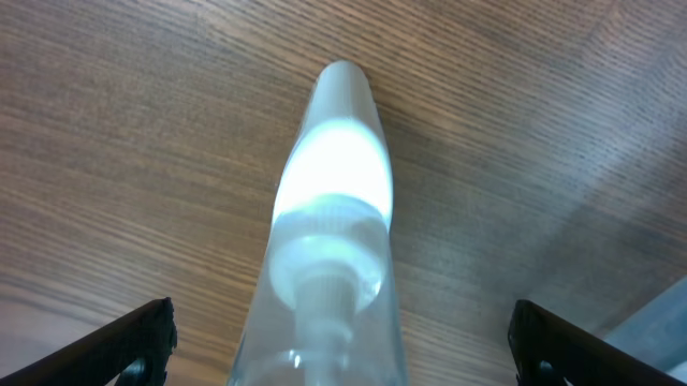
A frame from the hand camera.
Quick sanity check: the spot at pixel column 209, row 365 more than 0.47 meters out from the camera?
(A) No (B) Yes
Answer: A
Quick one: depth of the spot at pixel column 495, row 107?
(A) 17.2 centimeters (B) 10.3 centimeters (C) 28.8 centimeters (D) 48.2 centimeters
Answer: A
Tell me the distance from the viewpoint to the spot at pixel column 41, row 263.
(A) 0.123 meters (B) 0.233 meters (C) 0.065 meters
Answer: B
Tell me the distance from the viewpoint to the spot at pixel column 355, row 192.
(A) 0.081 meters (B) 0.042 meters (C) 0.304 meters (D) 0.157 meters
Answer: A
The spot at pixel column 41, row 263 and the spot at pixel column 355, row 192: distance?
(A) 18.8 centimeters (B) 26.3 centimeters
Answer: B
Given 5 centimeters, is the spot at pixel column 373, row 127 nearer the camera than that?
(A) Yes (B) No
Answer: B
